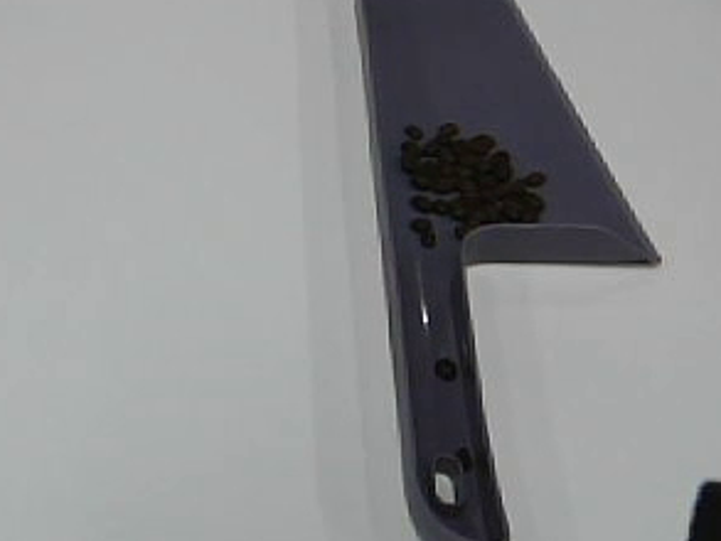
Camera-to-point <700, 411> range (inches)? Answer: 18.1
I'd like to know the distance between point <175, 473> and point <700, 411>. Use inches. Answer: 7.6
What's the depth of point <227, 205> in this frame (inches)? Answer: 19.7
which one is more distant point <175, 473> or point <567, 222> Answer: point <567, 222>
